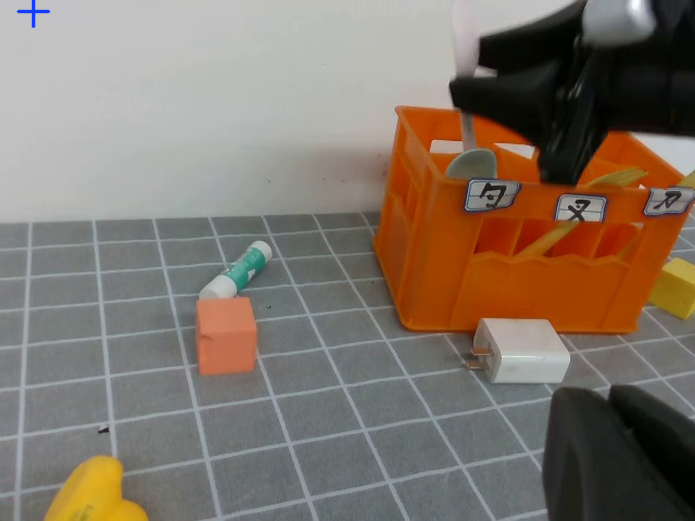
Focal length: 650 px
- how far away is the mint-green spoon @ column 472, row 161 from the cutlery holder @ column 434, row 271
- The straight-line distance between the cutlery holder @ column 434, row 271 and the mint-green spoon @ column 472, row 161 is 8.6 centimetres.
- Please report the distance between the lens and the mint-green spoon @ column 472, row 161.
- Along the camera's viewing axis, the mint-green spoon @ column 472, row 161 is 44.6 centimetres out.
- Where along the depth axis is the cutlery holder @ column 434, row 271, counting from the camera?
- The cutlery holder @ column 434, row 271 sits 48.3 centimetres from the camera.
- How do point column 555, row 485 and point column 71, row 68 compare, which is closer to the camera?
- Measured from the camera, the closer of point column 555, row 485 and point column 71, row 68 is point column 555, row 485.
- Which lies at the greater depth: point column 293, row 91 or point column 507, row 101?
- Between point column 293, row 91 and point column 507, row 101, the more distant from the lens is point column 293, row 91.
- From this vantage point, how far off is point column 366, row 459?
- The image puts point column 366, row 459 at a depth of 40.0 centimetres.
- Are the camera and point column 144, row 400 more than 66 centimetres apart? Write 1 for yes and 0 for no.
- 0
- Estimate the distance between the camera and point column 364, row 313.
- Point column 364, row 313 sits 52.9 centimetres from the camera.
